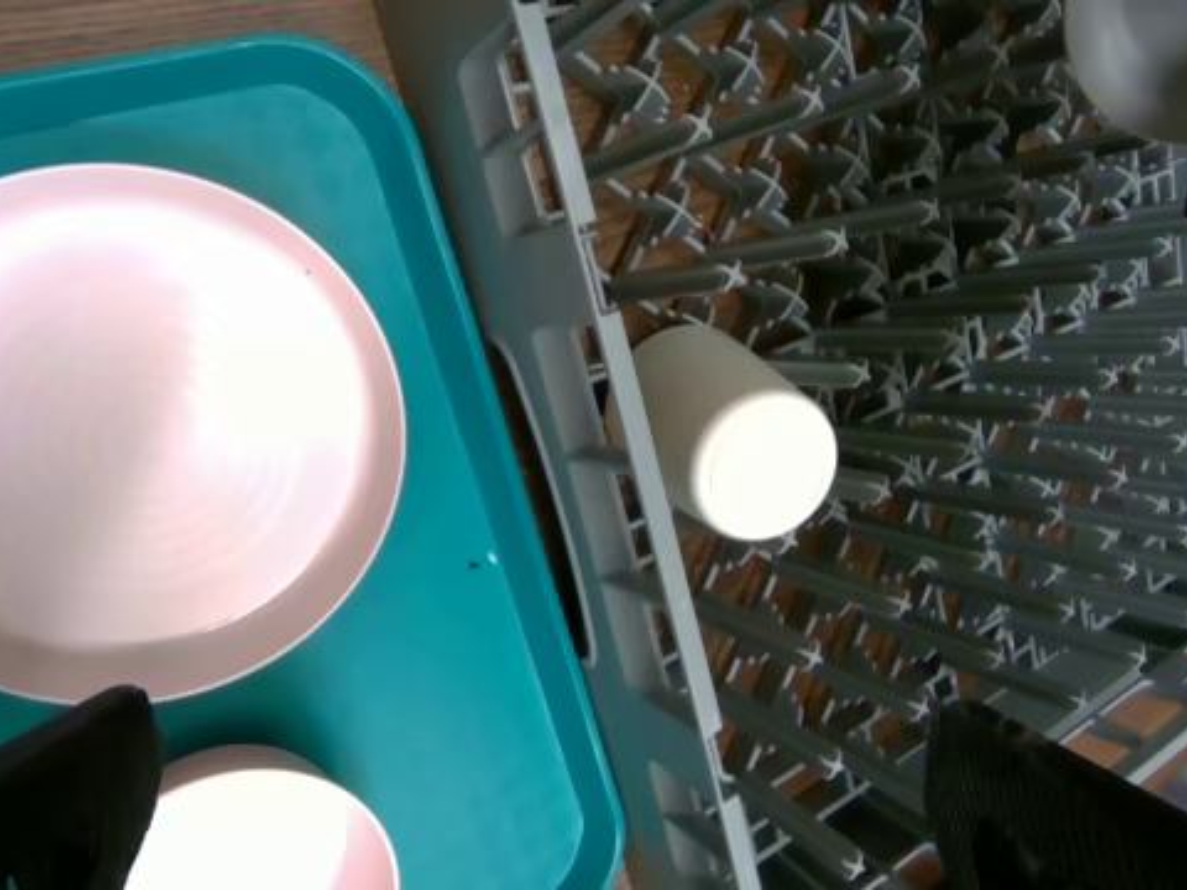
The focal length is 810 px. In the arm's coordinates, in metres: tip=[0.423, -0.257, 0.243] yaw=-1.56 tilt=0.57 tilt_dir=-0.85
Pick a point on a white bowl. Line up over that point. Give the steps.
White bowl: pixel (102, 441)
Spot straight below the gripper: (273, 478)
Gap right in the image: about -0.059 m
Gap up in the image: about 0.016 m
Image right, in the arm's axes = (cos(yaw), sin(yaw)) = (cos(-1.56), sin(-1.56)) = (0.011, -1.000)
Image up, in the arm's axes = (-sin(yaw), cos(yaw)) = (1.000, 0.011)
Move = gap right * image right + gap up * image up = -0.059 * (0.011, -1.000) + 0.016 * (1.000, 0.011) = (0.015, 0.059) m
Target = tip + move = (0.423, -0.257) + (0.015, 0.059) = (0.438, -0.198) m
Length of the move = sqrt(0.015^2 + 0.059^2) = 0.061 m
Lined up before moving (within 0.02 m)? 0.061 >= 0.02, so no
